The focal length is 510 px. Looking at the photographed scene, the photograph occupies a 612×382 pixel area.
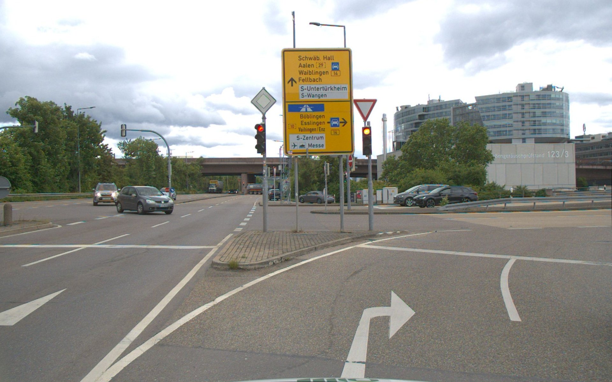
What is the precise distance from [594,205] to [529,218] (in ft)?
34.2

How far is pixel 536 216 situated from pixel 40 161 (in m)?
49.6

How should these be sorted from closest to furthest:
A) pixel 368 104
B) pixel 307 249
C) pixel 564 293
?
pixel 564 293 < pixel 307 249 < pixel 368 104

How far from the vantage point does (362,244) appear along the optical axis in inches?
529

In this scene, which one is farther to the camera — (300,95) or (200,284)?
(300,95)

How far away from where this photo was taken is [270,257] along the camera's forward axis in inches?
405

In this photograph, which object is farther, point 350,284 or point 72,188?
point 72,188

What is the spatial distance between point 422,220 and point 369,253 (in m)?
12.3

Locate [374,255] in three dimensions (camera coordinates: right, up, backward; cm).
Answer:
(141, -144, -1156)

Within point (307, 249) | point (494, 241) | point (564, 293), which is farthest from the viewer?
point (494, 241)

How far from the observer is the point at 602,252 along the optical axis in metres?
11.9

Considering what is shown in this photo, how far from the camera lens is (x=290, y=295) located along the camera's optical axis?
726 centimetres

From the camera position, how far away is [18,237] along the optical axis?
607 inches

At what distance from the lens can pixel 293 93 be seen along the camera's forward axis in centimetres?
1629

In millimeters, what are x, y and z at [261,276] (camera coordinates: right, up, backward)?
(-858, -1451, -8865)

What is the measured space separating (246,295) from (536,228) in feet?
46.7

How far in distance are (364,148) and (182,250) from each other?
710 centimetres

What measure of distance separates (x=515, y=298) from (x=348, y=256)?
4638 mm

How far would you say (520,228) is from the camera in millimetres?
18635

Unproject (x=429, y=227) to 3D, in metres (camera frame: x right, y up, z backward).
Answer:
(4.58, -1.44, -19.82)

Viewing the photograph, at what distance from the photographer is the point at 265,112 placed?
16518 millimetres

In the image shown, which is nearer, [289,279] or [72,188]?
[289,279]

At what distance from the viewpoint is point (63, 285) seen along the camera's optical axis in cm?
811
